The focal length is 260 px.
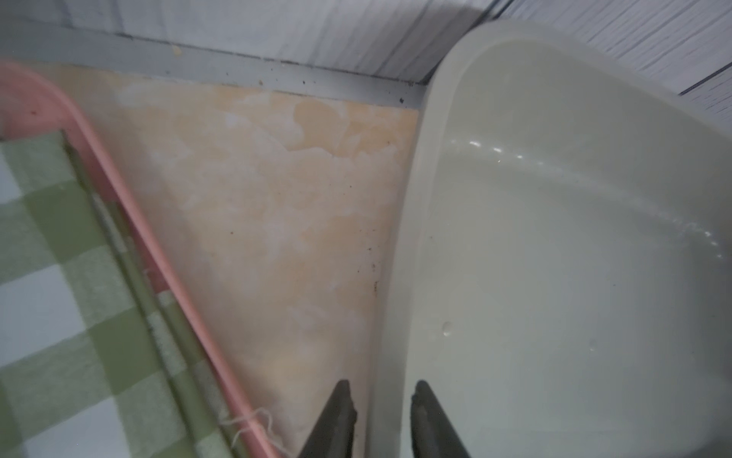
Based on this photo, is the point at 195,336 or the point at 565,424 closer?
the point at 195,336

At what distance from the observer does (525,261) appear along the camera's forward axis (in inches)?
6.25

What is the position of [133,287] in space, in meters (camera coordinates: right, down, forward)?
(-0.091, 0.017, 0.096)

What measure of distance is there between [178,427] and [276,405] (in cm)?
3.7

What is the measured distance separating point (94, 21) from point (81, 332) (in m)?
0.117

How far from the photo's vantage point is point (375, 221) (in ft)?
0.460

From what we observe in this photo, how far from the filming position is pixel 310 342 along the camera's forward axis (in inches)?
4.85

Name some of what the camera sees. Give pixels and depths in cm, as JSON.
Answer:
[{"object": "storage box", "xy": [555, 258], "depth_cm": 16.7}]

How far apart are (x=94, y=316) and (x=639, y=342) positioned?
1.077 feet

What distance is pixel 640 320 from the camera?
0.203 metres

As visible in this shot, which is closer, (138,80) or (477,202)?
(138,80)

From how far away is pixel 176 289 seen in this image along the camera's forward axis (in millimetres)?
103

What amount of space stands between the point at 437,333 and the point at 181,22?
0.595ft

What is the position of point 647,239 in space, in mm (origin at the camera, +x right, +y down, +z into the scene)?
(224, -1, 208)

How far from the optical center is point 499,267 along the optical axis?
15.2 cm

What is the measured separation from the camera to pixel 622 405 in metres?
0.183

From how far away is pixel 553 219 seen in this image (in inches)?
6.60
